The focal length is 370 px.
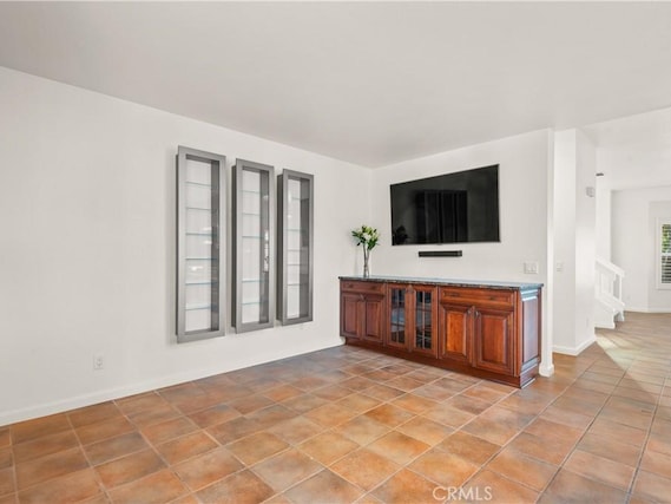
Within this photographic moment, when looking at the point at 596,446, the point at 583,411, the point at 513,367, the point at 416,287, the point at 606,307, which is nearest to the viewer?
the point at 596,446

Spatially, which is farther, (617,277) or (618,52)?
(617,277)

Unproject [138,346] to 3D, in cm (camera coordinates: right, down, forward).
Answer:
(-175, 84, 336)

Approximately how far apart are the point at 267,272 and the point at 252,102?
71.8 inches

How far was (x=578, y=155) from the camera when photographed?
4.46m

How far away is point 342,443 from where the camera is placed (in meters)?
2.43

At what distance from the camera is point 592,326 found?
516cm

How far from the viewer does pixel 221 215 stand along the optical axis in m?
3.73

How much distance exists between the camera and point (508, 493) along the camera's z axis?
1.87 meters

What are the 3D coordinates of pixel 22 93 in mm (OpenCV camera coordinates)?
(-2330, -1181, 2857)

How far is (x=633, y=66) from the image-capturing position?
2.59 metres

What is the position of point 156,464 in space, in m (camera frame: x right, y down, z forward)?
(-1.05, 1.25, 2.21)

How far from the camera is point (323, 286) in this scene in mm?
4966

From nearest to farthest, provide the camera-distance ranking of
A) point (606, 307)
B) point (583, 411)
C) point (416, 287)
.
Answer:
point (583, 411) → point (416, 287) → point (606, 307)

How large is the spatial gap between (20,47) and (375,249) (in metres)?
4.28

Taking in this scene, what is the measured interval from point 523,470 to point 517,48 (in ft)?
8.58

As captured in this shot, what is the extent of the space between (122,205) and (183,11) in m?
1.80

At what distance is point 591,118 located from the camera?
3646 millimetres

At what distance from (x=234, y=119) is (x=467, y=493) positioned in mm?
3586

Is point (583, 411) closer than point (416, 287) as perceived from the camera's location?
Yes

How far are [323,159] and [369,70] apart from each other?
2.29 m

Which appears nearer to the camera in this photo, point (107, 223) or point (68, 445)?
point (68, 445)

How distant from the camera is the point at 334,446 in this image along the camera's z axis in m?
2.38
